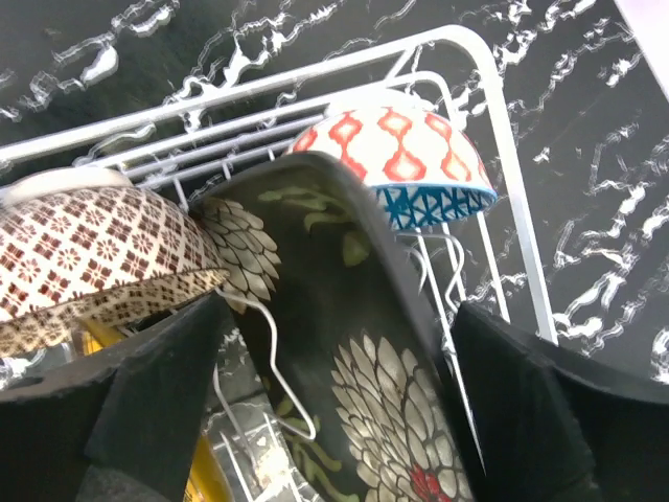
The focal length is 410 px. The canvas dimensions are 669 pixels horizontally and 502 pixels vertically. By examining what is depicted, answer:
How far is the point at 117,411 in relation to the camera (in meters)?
0.080

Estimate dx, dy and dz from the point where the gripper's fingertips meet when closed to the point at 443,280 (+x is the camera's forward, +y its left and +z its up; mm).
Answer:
(172, -84, -1)

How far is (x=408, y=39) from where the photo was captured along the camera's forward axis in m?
0.292

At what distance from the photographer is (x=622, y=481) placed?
6.3cm

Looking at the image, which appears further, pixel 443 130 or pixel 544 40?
pixel 544 40

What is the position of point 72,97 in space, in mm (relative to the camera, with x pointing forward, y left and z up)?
(244, 160, 95)

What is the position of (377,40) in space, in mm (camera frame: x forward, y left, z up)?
(287, -28, 152)

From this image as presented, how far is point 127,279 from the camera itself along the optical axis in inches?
5.77

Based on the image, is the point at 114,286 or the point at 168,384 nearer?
the point at 168,384

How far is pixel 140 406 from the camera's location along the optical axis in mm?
89

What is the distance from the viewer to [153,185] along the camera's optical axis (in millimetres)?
261

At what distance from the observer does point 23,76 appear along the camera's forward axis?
0.237 meters

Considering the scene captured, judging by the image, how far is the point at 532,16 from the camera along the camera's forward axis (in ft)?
1.034

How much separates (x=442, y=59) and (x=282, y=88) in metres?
0.121

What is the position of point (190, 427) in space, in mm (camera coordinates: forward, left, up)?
(119, 43, -50)

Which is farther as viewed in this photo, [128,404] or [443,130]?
[443,130]

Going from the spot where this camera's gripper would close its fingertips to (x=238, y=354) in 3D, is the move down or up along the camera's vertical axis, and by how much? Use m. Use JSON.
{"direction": "down", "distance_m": 0.050}

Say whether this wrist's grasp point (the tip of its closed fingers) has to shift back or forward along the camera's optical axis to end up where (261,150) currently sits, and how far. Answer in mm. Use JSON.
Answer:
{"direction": "forward", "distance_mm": 127}

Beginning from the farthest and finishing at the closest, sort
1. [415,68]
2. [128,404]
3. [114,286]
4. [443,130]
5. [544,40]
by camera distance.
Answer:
[544,40]
[415,68]
[443,130]
[114,286]
[128,404]

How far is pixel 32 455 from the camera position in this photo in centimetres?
5.9

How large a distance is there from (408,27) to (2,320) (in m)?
0.291

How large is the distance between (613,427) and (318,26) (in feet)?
0.938

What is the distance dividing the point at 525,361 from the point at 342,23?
0.871 feet

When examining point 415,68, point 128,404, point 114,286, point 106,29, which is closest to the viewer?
point 128,404

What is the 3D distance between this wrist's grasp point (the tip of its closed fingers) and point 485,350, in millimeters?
55

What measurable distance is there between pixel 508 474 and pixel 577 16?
1.200 ft

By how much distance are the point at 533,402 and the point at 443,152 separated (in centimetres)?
10.1
